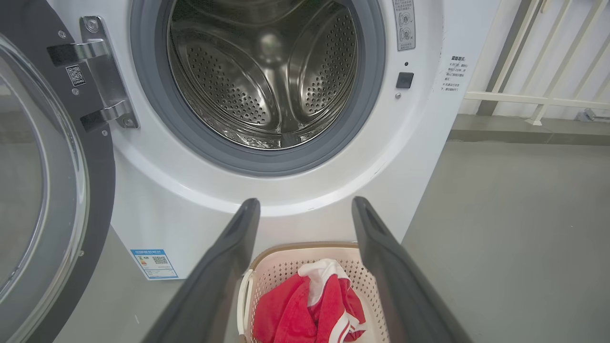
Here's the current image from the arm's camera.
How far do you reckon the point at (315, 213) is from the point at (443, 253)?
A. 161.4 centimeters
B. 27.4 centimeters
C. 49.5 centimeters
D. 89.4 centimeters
C. 49.5 centimeters
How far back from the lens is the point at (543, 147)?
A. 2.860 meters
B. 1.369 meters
B. 1.369 meters
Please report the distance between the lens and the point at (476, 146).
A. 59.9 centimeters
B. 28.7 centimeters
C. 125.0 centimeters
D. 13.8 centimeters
C. 125.0 centimeters
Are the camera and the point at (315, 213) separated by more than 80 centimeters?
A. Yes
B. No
B. No
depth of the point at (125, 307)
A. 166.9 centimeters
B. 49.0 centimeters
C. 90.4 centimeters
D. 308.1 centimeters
B. 49.0 centimeters
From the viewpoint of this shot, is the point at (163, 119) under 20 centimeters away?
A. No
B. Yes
A. No
